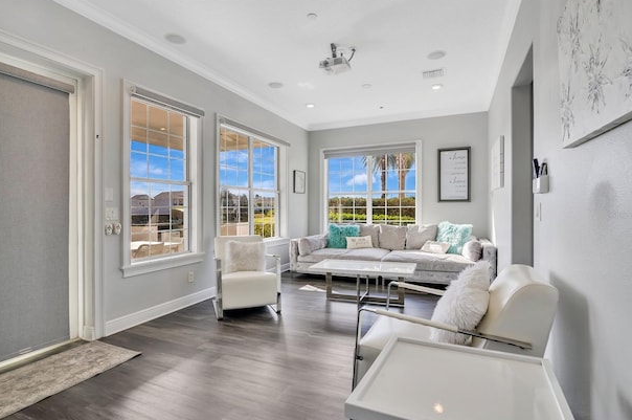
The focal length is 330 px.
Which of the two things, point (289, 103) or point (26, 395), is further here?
point (289, 103)

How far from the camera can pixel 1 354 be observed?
234cm

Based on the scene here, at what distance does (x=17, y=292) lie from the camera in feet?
8.01

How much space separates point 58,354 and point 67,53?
2.38m

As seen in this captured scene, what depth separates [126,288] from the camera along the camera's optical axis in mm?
3095

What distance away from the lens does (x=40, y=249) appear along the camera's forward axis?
102 inches

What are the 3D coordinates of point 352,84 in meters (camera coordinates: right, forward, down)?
(0.48, 4.46, -1.69)

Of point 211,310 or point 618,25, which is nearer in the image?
point 618,25

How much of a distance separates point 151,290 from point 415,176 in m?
4.58

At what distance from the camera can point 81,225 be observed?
2.84 meters

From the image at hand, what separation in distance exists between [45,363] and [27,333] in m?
0.32

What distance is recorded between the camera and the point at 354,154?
6375mm

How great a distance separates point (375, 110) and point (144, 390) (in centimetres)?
507

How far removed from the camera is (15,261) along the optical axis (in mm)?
2432

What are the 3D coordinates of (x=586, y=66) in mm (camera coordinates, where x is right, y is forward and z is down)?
(966, 1190, -512)

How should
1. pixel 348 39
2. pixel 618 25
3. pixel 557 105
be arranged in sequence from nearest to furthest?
1. pixel 618 25
2. pixel 557 105
3. pixel 348 39

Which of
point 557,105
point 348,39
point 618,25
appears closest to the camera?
point 618,25

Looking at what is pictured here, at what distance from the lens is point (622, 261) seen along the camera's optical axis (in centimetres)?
100

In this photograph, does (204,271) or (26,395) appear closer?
(26,395)

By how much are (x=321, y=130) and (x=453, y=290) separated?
531 cm

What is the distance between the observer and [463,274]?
1834 millimetres

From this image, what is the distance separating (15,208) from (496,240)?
16.1 ft

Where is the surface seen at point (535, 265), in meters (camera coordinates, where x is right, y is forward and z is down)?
(1.45, 2.18, 0.37)
